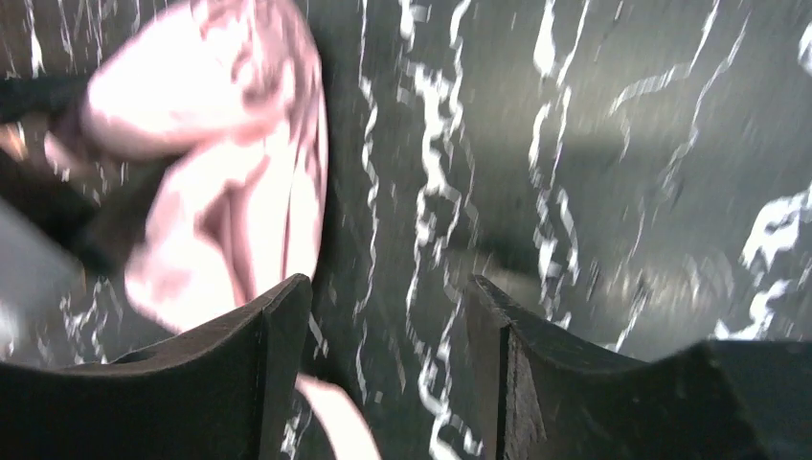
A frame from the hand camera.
(1) what's the forward distance to the fabric seen at (207,93) from the fingertips along the gripper's axis
(in cm) A rough figure will do.
Solution: 8 centimeters.
(2) How far apart sideways are the gripper tips and the fabric seen at (207,93), and in what direction in cm? A rough figure will do.
Solution: 8 centimeters to the left.
